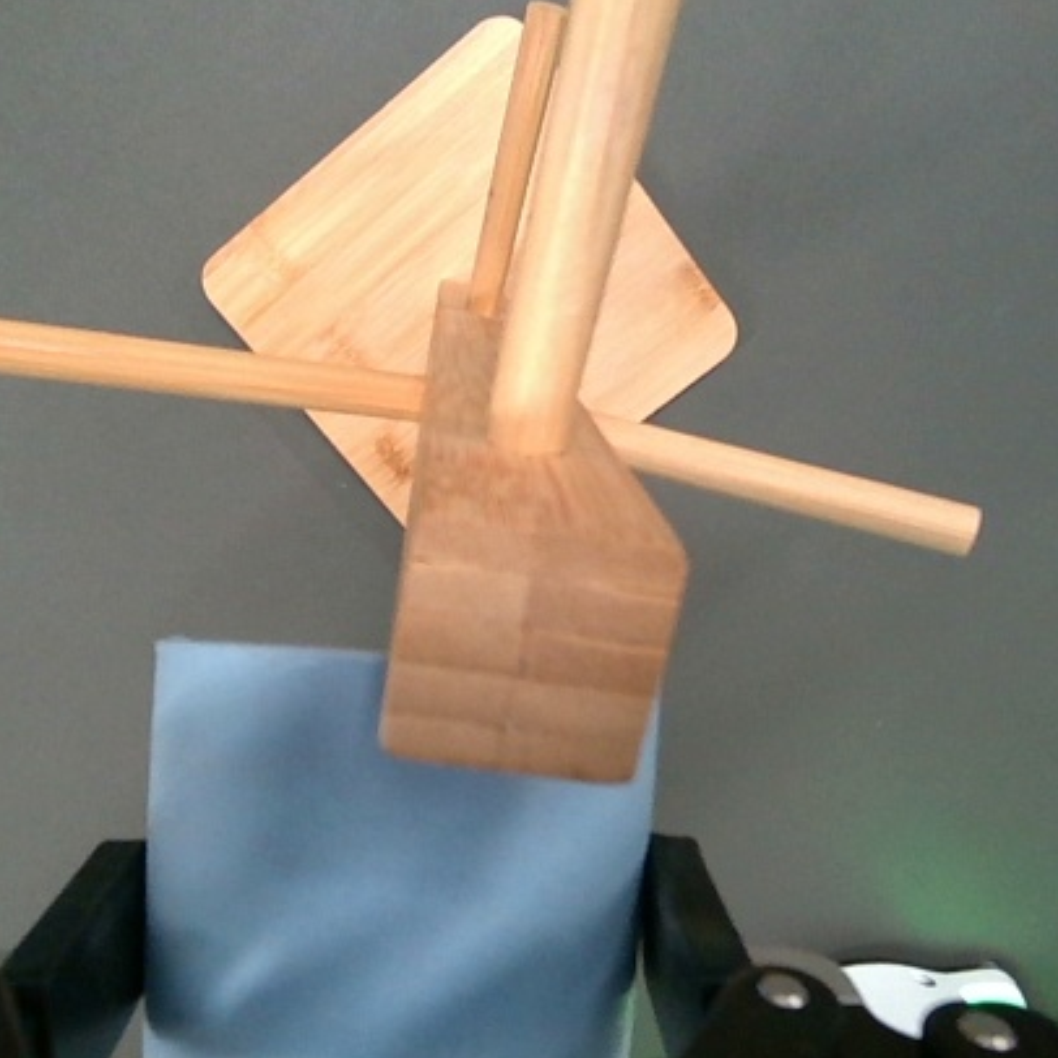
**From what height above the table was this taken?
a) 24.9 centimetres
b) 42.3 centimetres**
b) 42.3 centimetres

